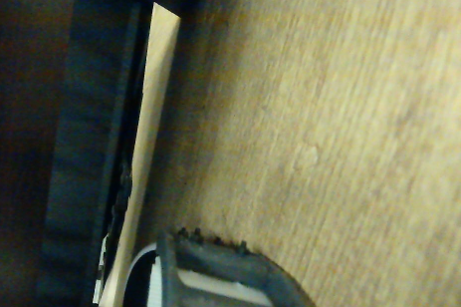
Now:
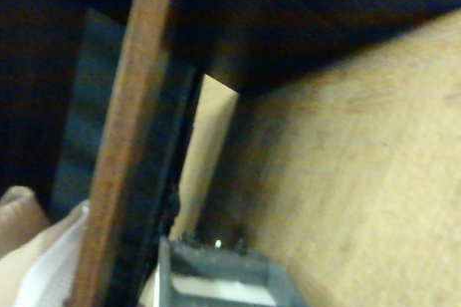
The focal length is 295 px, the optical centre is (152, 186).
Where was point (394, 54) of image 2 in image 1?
out of view
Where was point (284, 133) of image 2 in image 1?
[234, 12]
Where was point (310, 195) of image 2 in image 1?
[291, 63]
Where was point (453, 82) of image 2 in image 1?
out of view
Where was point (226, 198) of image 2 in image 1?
[169, 152]
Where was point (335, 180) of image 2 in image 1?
out of view
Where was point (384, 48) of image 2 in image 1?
out of view
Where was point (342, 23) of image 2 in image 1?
out of view
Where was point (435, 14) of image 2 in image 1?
out of view
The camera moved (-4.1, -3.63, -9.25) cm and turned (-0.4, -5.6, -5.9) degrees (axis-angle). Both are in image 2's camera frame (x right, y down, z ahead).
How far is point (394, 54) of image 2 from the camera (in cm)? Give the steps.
In image 1: out of view, so can't triangulate
Depth ≈ 14.2 cm
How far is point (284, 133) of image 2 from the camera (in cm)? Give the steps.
In image 1: (234, 12)
Lens distortion: small
Corrected for the turn = (234, 12) rotated by (0.4, 5.6, 5.9) degrees = (285, 14)
Disparity in y = 14 − 133 = -119 px
Pixels from centre = 14 − 186 = -172 px
Depth = (focal length × move down − pixels from centre × move ahead) ÷ disparity = (295 × (-3.63) − (-172) × (-9.25)) ÷ (-119) = (-1070.85 − 1591) ÷ (-119) = -2661.85 ÷ (-119) = 22.4 cm
